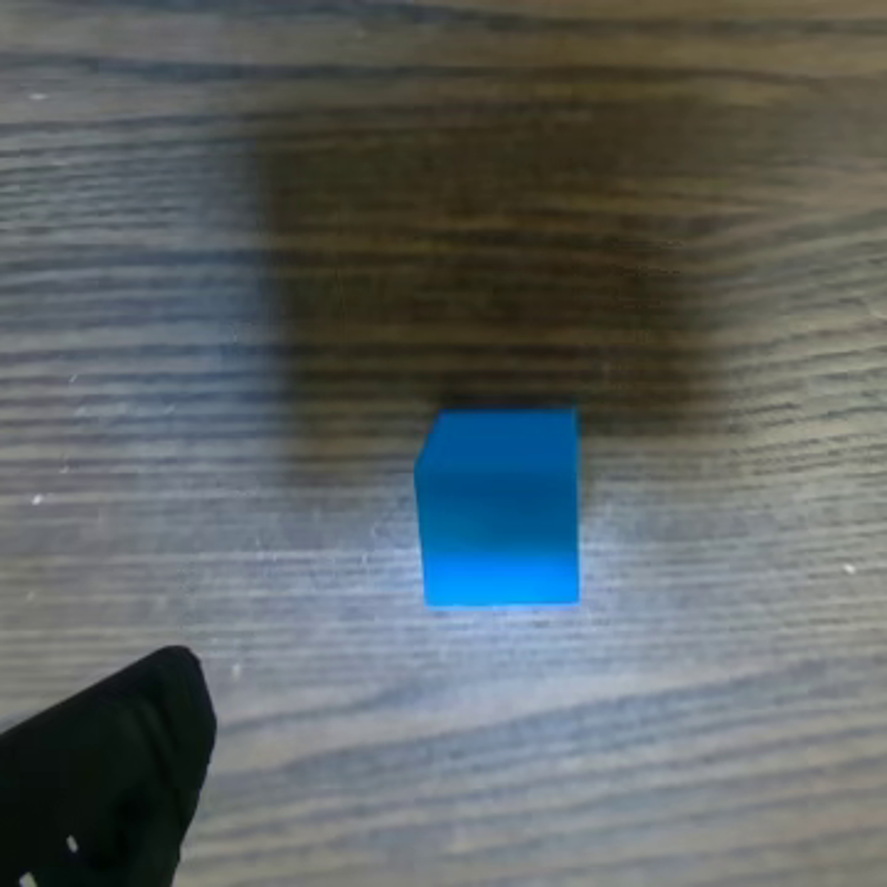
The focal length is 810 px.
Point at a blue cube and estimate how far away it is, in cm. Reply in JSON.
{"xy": [501, 503], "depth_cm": 12.6}
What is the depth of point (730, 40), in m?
0.127
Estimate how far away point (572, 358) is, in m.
0.145
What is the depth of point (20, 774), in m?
0.070
